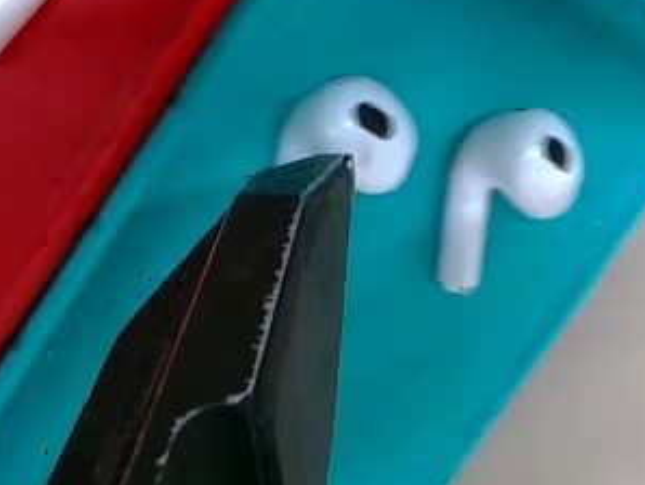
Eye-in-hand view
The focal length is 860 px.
Query: Which sits in front relative to the camera, pixel (574, 135) or pixel (180, 280)? Tell me briefly.
Result: Looks like pixel (180, 280).
Query: Pixel (79, 35) or pixel (529, 336), which one's closer? Answer in a sentence.
Result: I'd say pixel (79, 35).
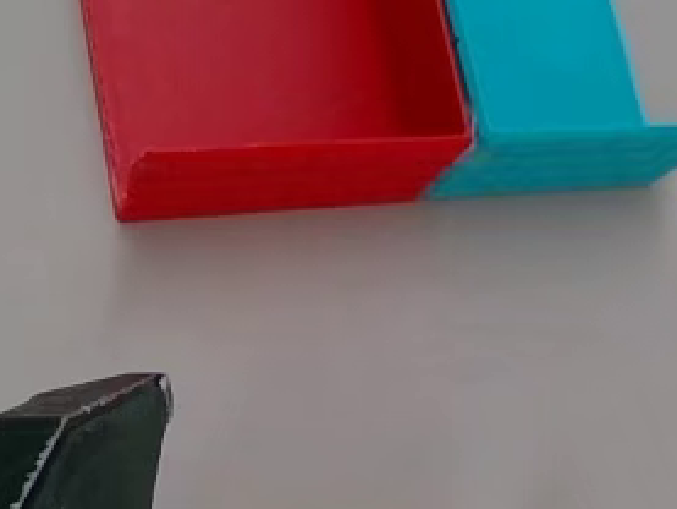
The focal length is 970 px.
Query: Which sits in front relative to the camera, pixel (208, 52) or pixel (617, 81)? Tell me briefly.
Result: Looks like pixel (208, 52).
Query: Pixel (306, 55) or pixel (125, 179), which one's closer? Answer in a sentence.
Result: I'd say pixel (125, 179).
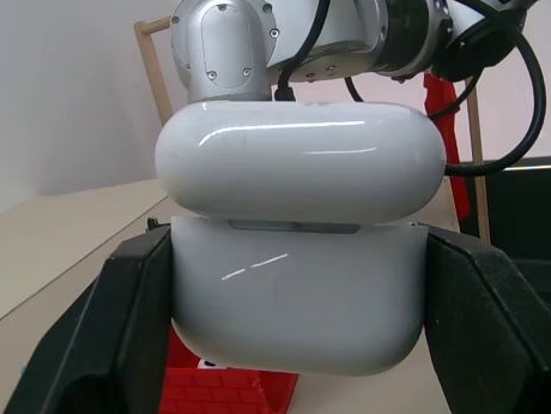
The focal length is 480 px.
Query: Which sits in front relative to the camera, pixel (294, 364) or pixel (199, 16)? Tell me briefly.
Result: Looks like pixel (294, 364).
Query: Pixel (195, 411) or pixel (179, 282), which one's closer? Answer in a sentence.
Result: I'd say pixel (179, 282).
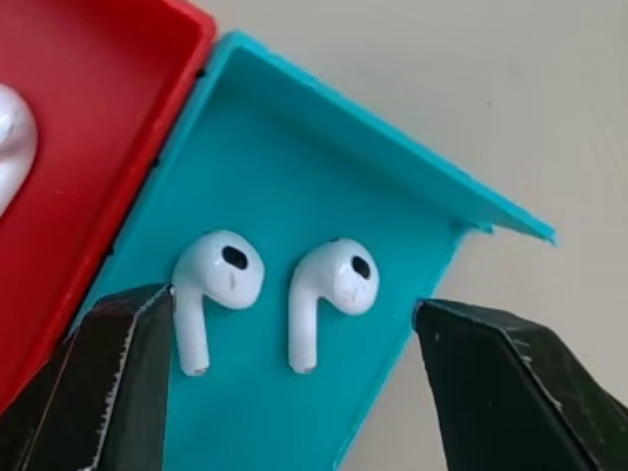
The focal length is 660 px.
Query: Pixel (124, 183) or pixel (295, 441), which one's closer? Answer in a sentence.
Result: I'd say pixel (124, 183).
